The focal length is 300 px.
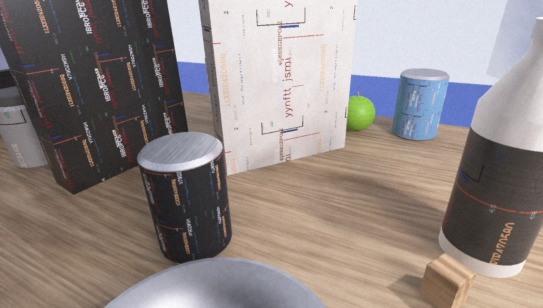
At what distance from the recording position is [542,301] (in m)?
0.247

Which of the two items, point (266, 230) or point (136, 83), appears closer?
point (266, 230)

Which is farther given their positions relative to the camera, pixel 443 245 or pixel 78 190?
pixel 78 190

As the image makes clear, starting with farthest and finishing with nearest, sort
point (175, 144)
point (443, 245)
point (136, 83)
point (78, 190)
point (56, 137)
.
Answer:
1. point (136, 83)
2. point (78, 190)
3. point (56, 137)
4. point (443, 245)
5. point (175, 144)

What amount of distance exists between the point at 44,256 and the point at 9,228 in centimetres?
8.2

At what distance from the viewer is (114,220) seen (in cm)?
35.5

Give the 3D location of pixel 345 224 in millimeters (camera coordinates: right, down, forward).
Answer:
(82, 78, 337)

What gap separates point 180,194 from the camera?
0.251 metres

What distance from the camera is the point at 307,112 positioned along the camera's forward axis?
0.449 metres

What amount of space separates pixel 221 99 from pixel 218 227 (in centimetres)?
17.2

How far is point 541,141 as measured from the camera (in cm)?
21.1

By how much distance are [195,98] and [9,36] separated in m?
0.479

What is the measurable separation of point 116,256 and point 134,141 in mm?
202

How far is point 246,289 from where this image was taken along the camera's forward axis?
0.758 ft

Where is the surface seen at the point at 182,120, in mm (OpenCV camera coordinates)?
(-152, -57, 518)

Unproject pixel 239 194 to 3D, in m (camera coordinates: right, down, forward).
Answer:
(-0.041, 0.052, 0.396)

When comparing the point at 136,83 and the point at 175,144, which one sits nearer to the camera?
the point at 175,144

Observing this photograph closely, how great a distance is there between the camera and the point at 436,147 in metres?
0.500

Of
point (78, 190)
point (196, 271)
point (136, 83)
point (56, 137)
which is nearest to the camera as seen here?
point (196, 271)

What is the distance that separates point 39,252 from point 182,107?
0.930ft

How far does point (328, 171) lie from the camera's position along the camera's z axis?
0.440 m

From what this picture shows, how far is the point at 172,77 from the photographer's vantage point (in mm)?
482

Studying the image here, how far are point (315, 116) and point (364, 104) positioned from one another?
0.422 feet
